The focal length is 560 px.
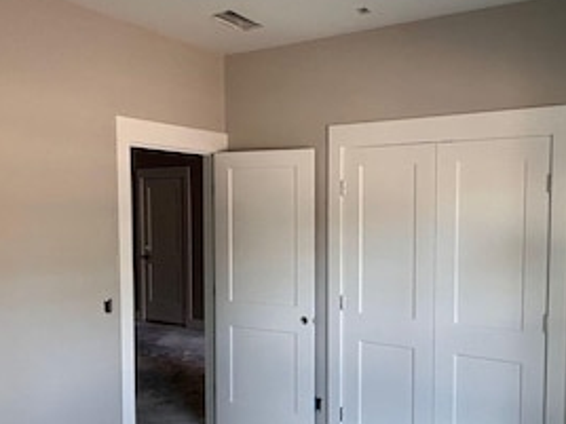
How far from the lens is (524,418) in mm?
2777

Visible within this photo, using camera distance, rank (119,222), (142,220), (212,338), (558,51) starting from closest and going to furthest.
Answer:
(558,51), (119,222), (212,338), (142,220)

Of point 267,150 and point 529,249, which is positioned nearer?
point 529,249

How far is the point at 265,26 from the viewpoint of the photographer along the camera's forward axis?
328 cm

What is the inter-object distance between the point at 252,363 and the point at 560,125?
7.77 feet

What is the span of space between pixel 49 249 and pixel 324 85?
1820 mm

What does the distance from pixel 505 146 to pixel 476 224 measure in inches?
16.8

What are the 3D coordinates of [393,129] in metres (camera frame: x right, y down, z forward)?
(0.64, -0.46, 3.19)

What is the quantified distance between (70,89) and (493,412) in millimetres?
2775

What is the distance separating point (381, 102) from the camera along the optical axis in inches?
128

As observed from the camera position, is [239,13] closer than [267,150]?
Yes

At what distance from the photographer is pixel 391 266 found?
322 centimetres

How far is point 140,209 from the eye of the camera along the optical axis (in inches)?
311

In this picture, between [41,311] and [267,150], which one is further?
[267,150]

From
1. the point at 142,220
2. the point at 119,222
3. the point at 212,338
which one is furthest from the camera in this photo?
the point at 142,220

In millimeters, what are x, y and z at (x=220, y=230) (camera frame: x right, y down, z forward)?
(-404, 141, 3848)

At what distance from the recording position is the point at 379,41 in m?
3.27

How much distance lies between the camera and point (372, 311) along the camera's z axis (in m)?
3.30

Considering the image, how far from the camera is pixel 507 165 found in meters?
2.83

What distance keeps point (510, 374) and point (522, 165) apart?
3.55ft

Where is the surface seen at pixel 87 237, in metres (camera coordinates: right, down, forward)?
(-1.03, 0.15, 3.08)

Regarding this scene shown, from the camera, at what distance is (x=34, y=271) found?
282 cm

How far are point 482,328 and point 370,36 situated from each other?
1770 millimetres
